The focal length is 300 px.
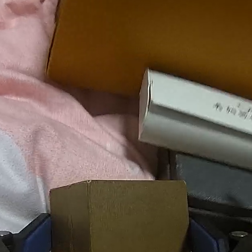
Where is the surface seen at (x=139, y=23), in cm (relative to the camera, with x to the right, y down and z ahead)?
(0.9, -6.7, 18.9)

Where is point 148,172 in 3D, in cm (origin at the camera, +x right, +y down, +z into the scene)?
(1.4, 3.0, 19.2)

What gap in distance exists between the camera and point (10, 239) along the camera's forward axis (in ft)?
0.310

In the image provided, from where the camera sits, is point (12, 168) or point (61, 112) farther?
point (61, 112)

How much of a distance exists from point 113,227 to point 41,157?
5.9 cm

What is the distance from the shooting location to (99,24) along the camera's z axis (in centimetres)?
18.8

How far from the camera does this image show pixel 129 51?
20.7 cm

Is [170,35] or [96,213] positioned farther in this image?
[170,35]

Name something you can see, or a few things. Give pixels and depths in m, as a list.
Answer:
- small brown cardboard box (122, 238): 0.112 m
- orange box (183, 21): 0.188 m
- white box (202, 117): 0.174 m

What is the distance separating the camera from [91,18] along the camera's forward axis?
183 millimetres

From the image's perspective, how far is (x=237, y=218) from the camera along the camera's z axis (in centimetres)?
17.0

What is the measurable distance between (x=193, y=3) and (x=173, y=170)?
0.106 metres

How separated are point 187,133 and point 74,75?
9.5 cm

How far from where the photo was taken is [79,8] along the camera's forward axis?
0.575 ft

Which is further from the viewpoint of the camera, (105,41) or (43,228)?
(105,41)

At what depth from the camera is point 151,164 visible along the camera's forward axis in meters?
0.197

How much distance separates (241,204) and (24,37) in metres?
0.213

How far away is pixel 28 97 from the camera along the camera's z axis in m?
0.197
